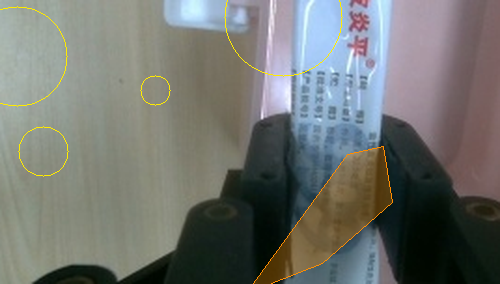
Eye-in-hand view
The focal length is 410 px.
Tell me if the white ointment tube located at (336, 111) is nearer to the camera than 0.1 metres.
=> yes
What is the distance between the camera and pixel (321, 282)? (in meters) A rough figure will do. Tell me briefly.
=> In camera coordinates, pixel (321, 282) has a depth of 0.09 metres.
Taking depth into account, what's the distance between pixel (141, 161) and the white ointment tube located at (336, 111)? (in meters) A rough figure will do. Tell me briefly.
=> The 3D distance between pixel (141, 161) and the white ointment tube located at (336, 111) comes to 0.20 metres.
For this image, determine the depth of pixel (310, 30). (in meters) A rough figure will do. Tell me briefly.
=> In this image, the depth of pixel (310, 30) is roughly 0.08 metres.
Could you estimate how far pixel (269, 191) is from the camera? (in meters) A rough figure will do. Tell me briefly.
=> The camera is separated from pixel (269, 191) by 0.07 metres.
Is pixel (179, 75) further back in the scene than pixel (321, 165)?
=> yes
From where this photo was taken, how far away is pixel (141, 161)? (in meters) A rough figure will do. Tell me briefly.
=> The distance from the camera to pixel (141, 161) is 0.26 metres.
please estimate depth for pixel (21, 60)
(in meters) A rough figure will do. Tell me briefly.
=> The z-distance from the camera to pixel (21, 60) is 0.24 metres.
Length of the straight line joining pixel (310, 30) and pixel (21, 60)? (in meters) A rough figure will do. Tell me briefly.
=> Measured point to point, pixel (310, 30) and pixel (21, 60) are 0.21 metres apart.
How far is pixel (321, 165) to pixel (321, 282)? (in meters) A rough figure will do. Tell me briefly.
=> Straight-line distance, pixel (321, 165) to pixel (321, 282): 0.03 metres.
